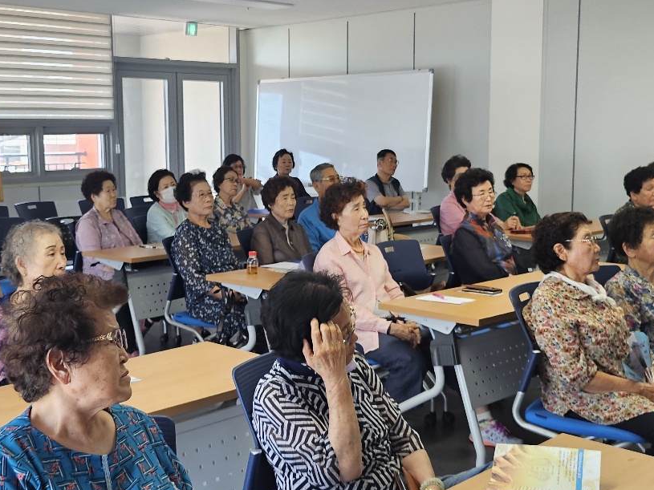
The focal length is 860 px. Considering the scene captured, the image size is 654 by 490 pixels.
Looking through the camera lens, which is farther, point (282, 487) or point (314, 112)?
point (314, 112)

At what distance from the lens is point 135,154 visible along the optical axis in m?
11.6

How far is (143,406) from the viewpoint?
2.61 metres

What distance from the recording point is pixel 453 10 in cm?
1051

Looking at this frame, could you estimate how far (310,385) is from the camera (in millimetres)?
2288

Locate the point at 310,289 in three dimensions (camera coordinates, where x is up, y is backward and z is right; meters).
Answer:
(-0.12, -2.29, -0.04)

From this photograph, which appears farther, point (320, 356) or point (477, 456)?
point (477, 456)

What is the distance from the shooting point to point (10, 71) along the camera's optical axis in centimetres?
1018

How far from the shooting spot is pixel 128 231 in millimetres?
6823

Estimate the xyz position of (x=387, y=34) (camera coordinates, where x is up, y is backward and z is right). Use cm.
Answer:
(267, -1112, 76)

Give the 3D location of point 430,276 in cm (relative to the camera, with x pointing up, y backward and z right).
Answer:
(-20, -552, 64)

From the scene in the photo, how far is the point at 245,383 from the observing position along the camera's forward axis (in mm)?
2425

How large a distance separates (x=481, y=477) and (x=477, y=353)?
1.74 metres

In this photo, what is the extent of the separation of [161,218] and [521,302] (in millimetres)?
4207

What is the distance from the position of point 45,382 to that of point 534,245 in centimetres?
252

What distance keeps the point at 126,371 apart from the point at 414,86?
9.45 metres

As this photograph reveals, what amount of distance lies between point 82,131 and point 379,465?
9.51 m

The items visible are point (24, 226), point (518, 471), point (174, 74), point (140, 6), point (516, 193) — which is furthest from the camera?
point (174, 74)

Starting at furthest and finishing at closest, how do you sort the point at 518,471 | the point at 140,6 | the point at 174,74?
the point at 174,74, the point at 140,6, the point at 518,471

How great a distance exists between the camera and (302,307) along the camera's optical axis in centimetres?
225

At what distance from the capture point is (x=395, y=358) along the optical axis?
4.43 m

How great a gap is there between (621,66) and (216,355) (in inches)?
289

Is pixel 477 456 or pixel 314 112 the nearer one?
pixel 477 456
